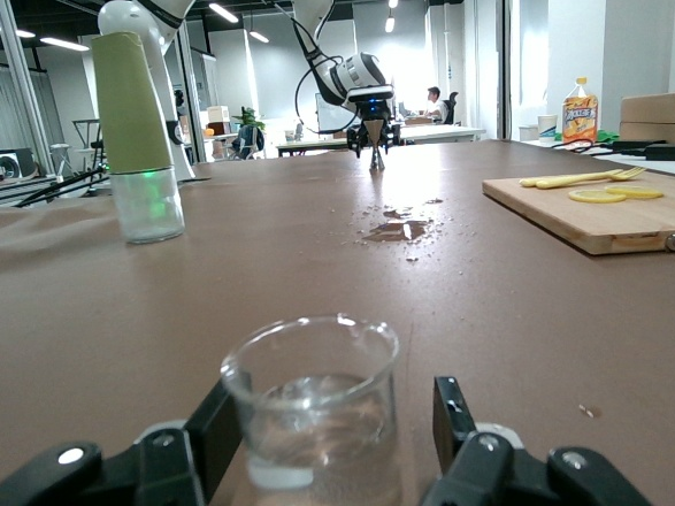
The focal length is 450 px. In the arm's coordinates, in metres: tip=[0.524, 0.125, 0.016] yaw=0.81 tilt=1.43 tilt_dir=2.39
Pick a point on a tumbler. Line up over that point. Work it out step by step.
Tumbler: pixel (312, 413)
Where the gripper would land: (344, 418)
Offset right in the image ≈ -0.012 m
Offset up in the image ≈ -0.002 m
Image right, in the arm's axes = (cos(yaw), sin(yaw)) = (cos(0.81), sin(0.81)) = (0.689, 0.724)
Image up, in the arm's axes = (-sin(yaw), cos(yaw)) = (-0.724, 0.689)
Move = offset right × image right + offset up × image up = -0.012 × (0.689, 0.724) + (-0.002) × (-0.724, 0.689) = (-0.007, -0.010) m
Target = tip + move = (0.524, 0.125) + (-0.007, -0.010) = (0.517, 0.115) m
Distance to move = √((-0.007)² + (-0.010)²) = 0.012 m
Lined up before moving (within 0.02 m)? 0.012 < 0.02, so yes
